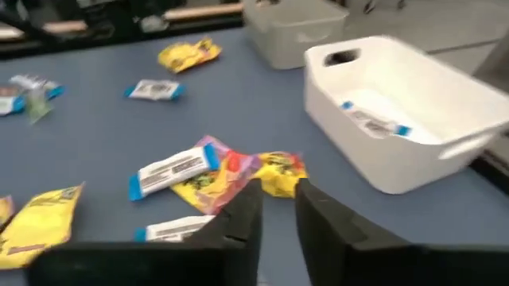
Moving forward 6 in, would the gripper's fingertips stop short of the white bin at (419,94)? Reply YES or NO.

YES.

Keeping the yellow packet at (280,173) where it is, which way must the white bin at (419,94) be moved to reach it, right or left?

Left.

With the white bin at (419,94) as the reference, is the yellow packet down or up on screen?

Down.

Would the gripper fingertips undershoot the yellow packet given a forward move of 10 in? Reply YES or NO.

NO.

